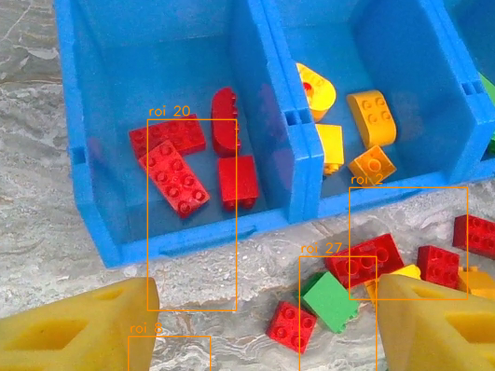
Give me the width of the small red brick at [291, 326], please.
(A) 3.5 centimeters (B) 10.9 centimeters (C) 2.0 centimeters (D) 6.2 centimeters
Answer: (A) 3.5 centimeters
